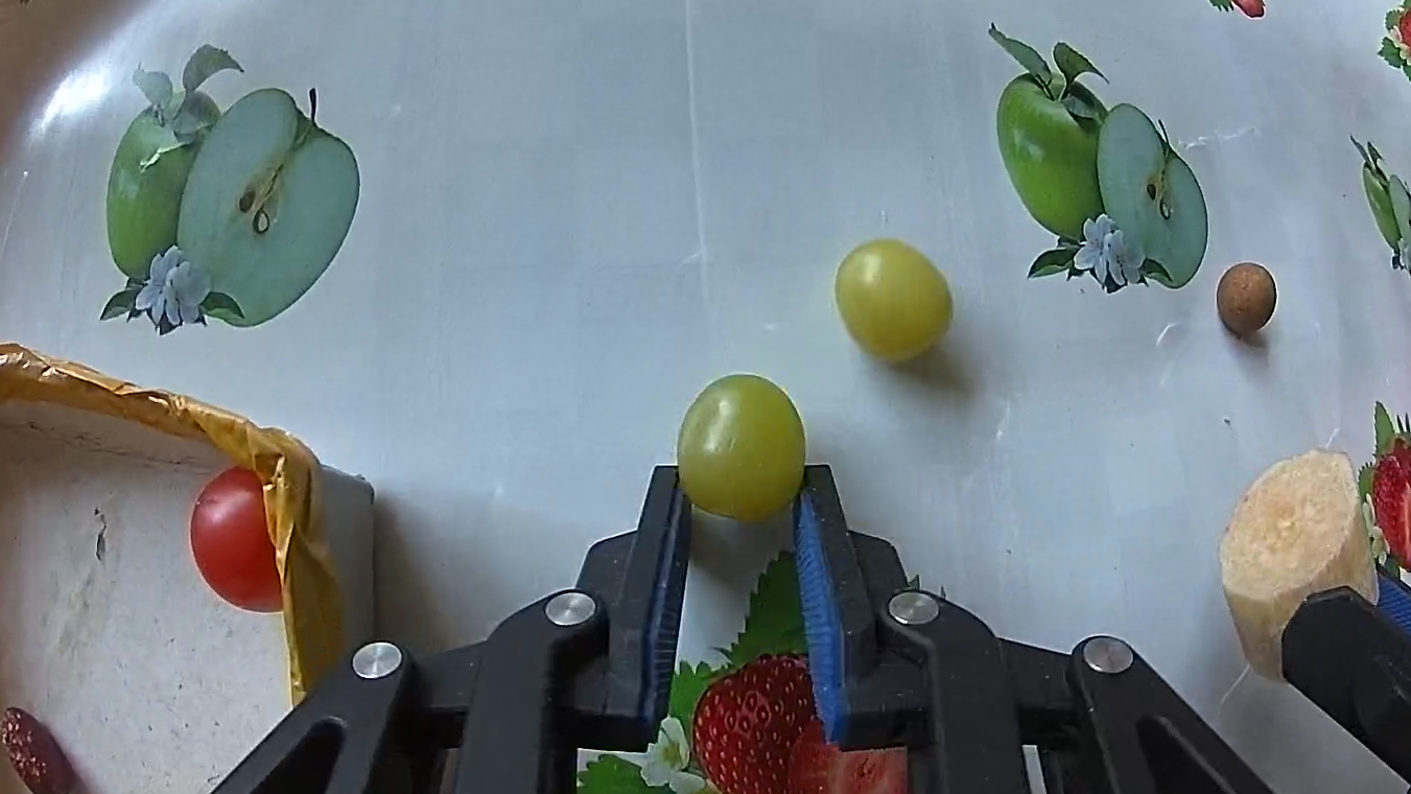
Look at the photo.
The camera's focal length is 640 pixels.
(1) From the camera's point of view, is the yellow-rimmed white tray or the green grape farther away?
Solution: green grape
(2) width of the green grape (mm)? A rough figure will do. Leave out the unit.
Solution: 23
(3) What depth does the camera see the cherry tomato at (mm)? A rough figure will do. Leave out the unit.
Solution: 82
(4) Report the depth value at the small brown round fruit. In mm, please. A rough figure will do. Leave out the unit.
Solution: 152
